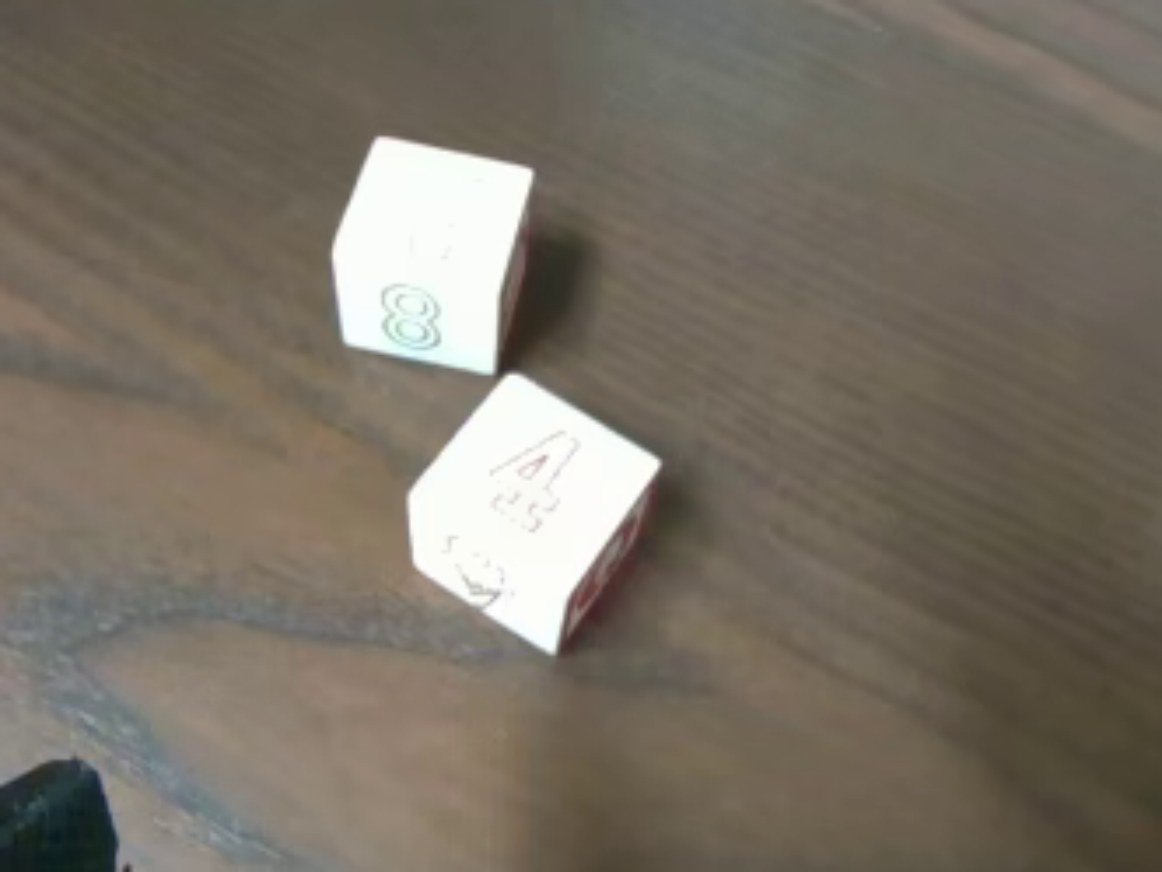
<question>Determine whether the white block located at (428, 250) is narrower than 70 mm.
(A) No (B) Yes</question>
<answer>B</answer>
<question>depth from camera for the white block located at (428, 250)
(A) 92 mm (B) 20 mm (C) 196 mm (D) 43 mm</question>
<answer>C</answer>
